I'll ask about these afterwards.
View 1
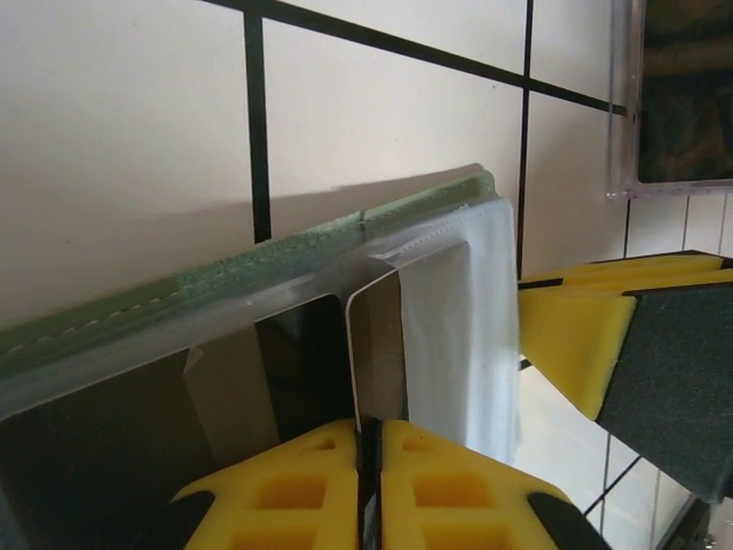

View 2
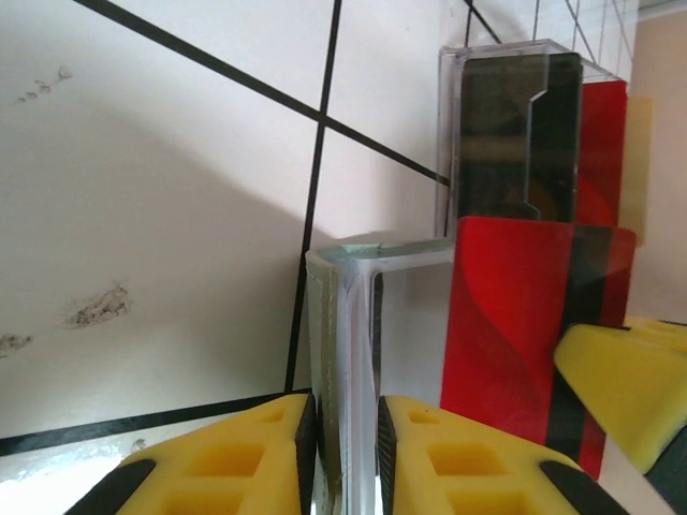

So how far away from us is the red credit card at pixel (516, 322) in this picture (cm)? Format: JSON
{"value_cm": 14.2}
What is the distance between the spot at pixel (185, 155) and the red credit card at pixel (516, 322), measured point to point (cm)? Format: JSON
{"value_cm": 11.6}
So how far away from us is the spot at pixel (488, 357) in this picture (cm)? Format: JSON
{"value_cm": 14.6}
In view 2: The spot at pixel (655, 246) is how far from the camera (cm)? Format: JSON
{"value_cm": 60.9}
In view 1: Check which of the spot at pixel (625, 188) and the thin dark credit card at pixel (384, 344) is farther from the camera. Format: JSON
{"value": "spot at pixel (625, 188)"}
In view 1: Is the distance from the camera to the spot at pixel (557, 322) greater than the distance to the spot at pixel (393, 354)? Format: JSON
{"value": true}
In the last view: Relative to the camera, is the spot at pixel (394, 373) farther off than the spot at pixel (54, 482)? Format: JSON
{"value": true}
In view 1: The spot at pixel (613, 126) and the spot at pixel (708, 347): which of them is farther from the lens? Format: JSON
{"value": "spot at pixel (613, 126)"}
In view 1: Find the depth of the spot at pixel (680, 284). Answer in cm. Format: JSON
{"value_cm": 11.7}
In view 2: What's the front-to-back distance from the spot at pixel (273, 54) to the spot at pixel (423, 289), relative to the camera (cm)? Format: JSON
{"value_cm": 5.6}
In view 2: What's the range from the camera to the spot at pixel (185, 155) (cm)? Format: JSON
{"value_cm": 11.5}
